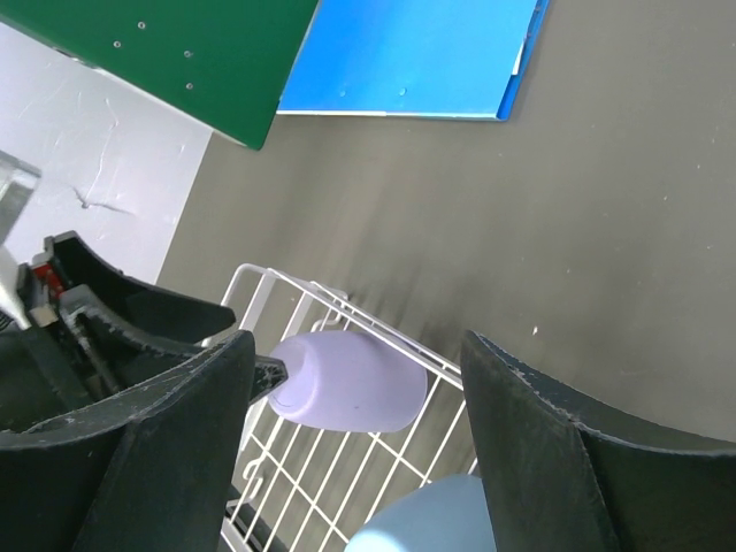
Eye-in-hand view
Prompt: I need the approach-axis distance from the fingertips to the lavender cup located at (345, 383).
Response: 5.7 centimetres.

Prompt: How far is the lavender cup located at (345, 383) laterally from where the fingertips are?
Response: Left: 1.1 centimetres.

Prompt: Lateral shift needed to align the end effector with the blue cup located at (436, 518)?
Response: Right: 4.0 centimetres.

